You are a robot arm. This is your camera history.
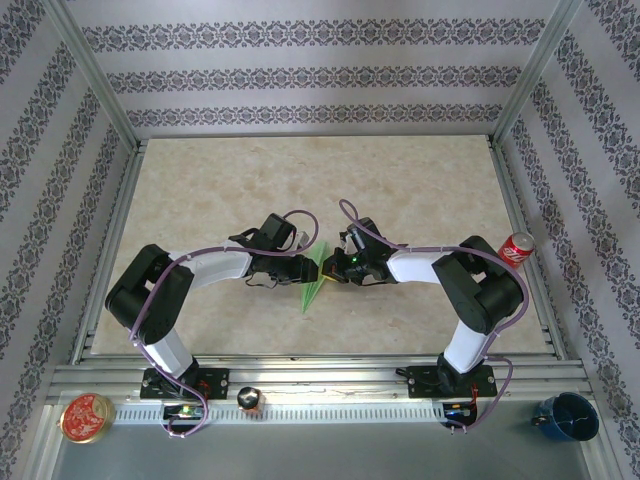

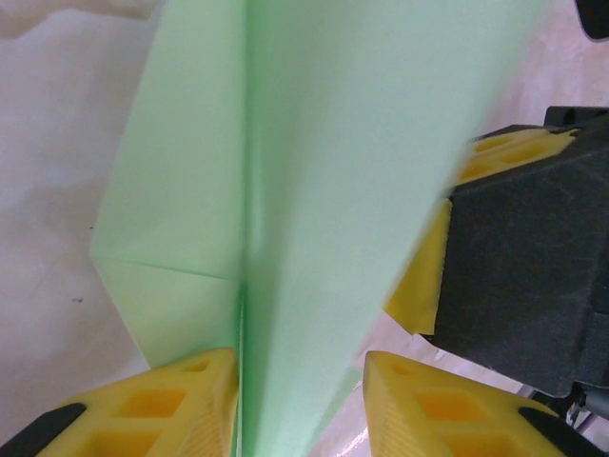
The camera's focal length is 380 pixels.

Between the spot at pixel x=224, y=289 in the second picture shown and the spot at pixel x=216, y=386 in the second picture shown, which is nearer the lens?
spot at pixel x=216, y=386 in the second picture shown
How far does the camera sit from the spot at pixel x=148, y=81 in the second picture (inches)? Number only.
3.4
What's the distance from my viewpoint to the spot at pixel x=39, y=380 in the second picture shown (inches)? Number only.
3.4
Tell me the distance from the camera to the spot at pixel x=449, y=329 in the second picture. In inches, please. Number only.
3.4
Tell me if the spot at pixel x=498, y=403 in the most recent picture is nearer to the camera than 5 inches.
Yes.
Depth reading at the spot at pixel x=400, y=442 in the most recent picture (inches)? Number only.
2.6
